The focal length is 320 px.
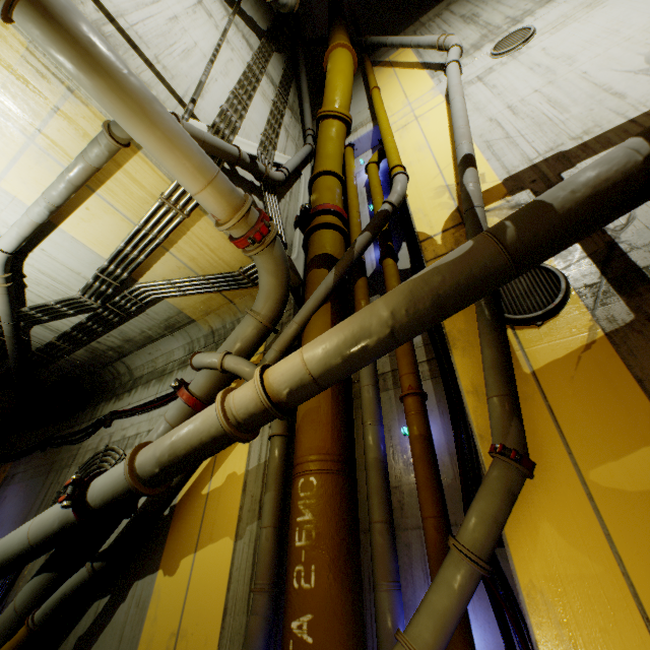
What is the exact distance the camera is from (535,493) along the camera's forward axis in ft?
8.58

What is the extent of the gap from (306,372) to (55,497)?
23.5 feet

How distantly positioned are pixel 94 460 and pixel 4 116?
6045 millimetres

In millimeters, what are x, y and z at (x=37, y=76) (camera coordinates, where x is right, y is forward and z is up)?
(-3186, 3596, 2747)

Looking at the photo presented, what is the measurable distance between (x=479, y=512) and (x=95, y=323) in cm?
765

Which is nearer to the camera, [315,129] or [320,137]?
[320,137]

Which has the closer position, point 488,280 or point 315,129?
point 488,280

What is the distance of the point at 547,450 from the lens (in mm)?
2725

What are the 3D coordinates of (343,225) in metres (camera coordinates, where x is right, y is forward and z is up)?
(0.40, 6.90, 2.10)

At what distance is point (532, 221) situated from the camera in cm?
260

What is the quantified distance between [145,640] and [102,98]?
602 centimetres

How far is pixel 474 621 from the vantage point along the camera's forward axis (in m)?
2.73

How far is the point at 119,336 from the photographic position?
23.8ft

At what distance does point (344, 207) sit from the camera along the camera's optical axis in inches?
306

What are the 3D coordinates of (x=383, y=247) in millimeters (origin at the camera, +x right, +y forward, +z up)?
(983, 5473, 1308)

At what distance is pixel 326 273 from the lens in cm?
554

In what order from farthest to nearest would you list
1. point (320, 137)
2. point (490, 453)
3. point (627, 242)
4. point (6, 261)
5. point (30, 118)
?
point (320, 137) > point (6, 261) > point (30, 118) > point (627, 242) > point (490, 453)

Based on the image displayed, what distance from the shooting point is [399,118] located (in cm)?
776

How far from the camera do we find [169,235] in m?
5.02

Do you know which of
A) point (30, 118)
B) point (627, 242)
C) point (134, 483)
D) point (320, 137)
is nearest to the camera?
point (627, 242)

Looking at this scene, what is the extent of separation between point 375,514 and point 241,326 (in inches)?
126

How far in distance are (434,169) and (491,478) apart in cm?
525

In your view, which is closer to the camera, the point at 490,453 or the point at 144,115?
the point at 490,453
